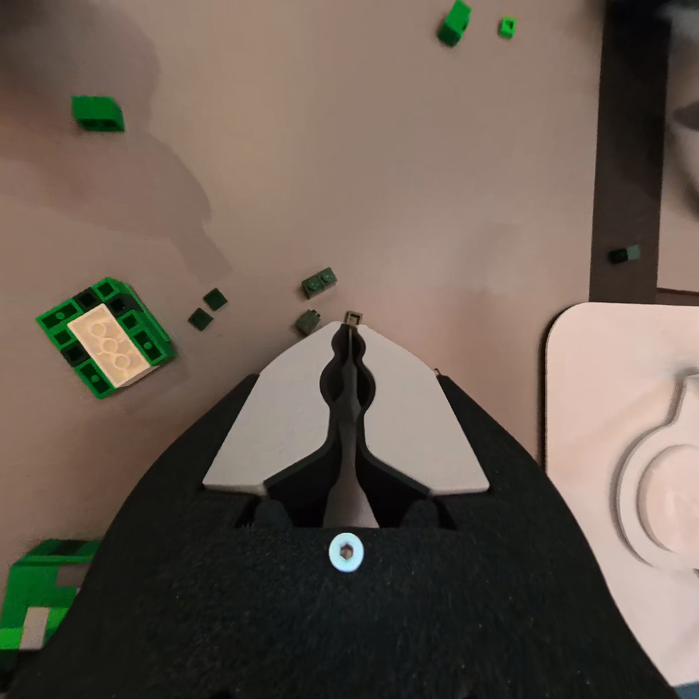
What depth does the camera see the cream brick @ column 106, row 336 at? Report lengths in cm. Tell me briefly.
12.1 cm, roughly.

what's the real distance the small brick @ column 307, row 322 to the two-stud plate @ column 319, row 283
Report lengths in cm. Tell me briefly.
Just about 2.0 cm.

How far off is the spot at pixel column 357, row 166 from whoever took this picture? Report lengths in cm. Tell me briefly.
15.5 cm or so.

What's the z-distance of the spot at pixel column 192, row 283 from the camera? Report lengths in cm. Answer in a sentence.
It's 14.2 cm away.

